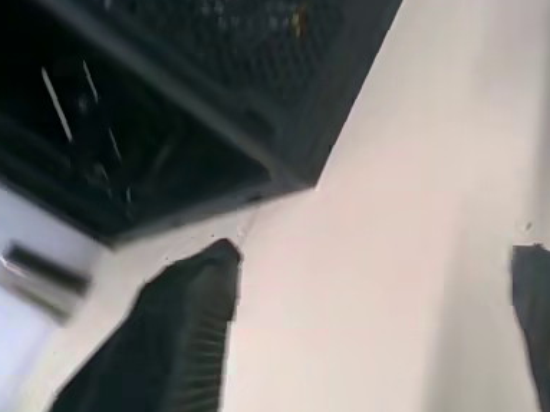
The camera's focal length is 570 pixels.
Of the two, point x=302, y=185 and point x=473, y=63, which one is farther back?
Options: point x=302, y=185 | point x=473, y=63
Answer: point x=302, y=185
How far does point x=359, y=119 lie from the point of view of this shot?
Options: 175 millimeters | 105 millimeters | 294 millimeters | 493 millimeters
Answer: 294 millimeters
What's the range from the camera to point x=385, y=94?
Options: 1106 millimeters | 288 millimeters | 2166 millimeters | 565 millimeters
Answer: 288 millimeters
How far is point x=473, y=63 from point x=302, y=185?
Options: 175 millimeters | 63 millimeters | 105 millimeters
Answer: 105 millimeters
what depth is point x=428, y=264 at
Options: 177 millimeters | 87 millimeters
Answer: 177 millimeters
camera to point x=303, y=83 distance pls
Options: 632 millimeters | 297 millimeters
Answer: 297 millimeters
